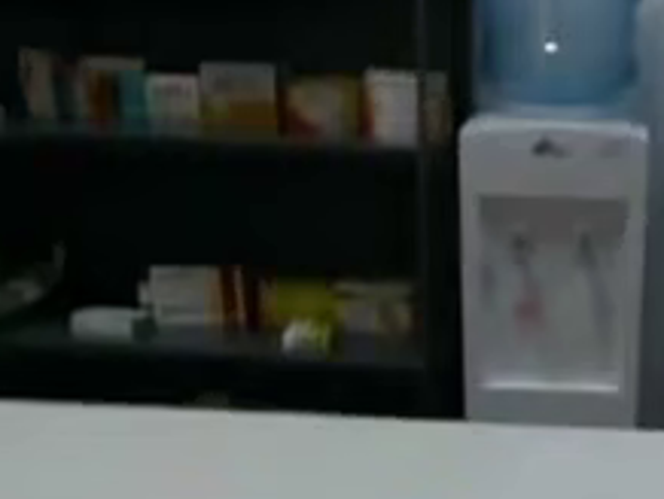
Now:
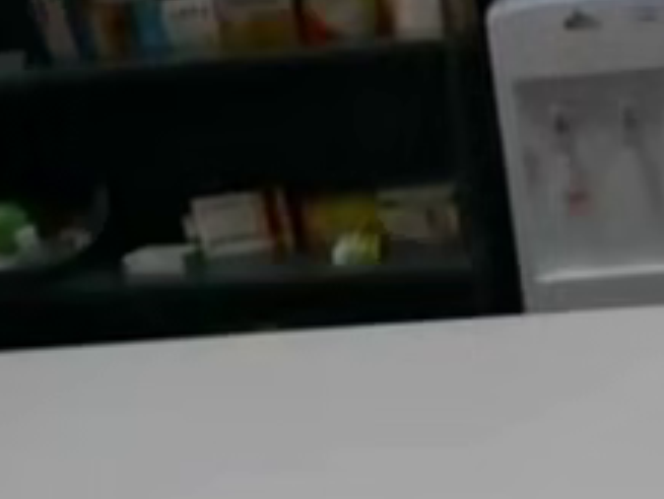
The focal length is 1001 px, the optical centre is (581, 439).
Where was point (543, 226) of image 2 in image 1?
[492, 335]
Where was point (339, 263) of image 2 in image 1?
[289, 346]
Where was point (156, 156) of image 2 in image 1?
[120, 221]
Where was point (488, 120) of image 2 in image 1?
[451, 227]
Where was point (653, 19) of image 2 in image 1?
[616, 155]
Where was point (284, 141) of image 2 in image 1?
[250, 223]
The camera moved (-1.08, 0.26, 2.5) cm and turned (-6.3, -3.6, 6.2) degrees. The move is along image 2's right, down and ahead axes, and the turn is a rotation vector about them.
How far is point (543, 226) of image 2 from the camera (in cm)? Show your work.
Match in image 1: (492, 335)
Lens distortion: small
With the camera's turn undone = (492, 335) rotated by (6.3, 3.6, -6.2) degrees = (537, 230)
Shift in x = 537 - 543 = -6 px, too small to triangulate
Depth by eye ≈ 164.4 cm
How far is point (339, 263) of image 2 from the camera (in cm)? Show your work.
Match in image 1: (289, 346)
Lens distortion: small
With the camera's turn undone = (289, 346) rotated by (6.3, 3.6, -6.2) degrees = (338, 265)
Shift in y = 265 - 263 = 2 px, too small to triangulate
Depth by eye ≈ 181.1 cm
